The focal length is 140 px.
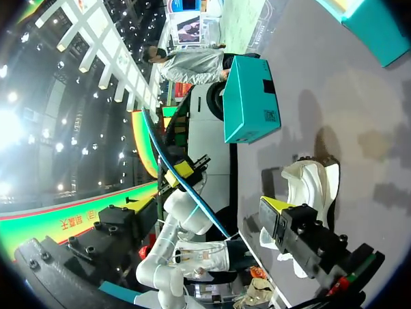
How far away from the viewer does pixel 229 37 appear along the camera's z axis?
3.446 m

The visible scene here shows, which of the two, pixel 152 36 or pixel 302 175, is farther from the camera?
pixel 152 36

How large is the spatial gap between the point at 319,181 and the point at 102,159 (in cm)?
687.8

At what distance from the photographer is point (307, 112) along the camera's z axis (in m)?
0.295

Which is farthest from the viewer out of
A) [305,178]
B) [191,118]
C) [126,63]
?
[126,63]

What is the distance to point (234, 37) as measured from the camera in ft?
9.997

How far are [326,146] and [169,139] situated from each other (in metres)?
2.829

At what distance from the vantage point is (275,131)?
1.603ft

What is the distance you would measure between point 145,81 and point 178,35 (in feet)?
10.298

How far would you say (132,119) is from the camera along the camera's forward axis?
22.231 ft

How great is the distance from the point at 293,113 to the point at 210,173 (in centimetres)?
248.8

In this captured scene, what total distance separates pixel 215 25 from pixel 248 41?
4.010 meters

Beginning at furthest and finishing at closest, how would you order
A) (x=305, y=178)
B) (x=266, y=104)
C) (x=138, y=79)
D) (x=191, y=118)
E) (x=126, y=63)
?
1. (x=138, y=79)
2. (x=126, y=63)
3. (x=191, y=118)
4. (x=266, y=104)
5. (x=305, y=178)

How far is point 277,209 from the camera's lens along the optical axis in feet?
0.277

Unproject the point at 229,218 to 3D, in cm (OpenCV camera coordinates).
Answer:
(47.4, 127.2, 265.6)

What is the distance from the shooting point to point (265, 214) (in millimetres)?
101

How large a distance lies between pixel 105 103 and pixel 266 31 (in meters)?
6.577

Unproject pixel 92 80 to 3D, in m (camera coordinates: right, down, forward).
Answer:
(-4.803, -3.039, 4.102)

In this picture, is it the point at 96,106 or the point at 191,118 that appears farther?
the point at 96,106

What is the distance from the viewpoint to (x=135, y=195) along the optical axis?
6553mm

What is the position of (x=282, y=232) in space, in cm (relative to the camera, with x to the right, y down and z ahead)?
(4.9, 5.1, 7.3)

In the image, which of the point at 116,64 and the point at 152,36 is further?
the point at 152,36

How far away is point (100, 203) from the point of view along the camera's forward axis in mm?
4598
